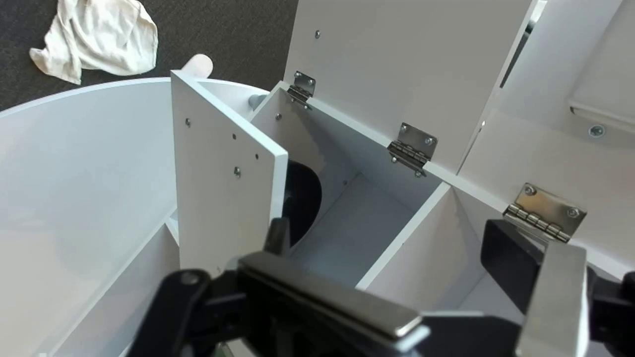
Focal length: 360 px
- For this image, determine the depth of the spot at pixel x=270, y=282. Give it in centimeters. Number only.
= 10.2
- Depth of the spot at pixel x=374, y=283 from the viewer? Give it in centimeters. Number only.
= 32.4
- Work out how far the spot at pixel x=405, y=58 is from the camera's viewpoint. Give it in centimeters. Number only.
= 36.2
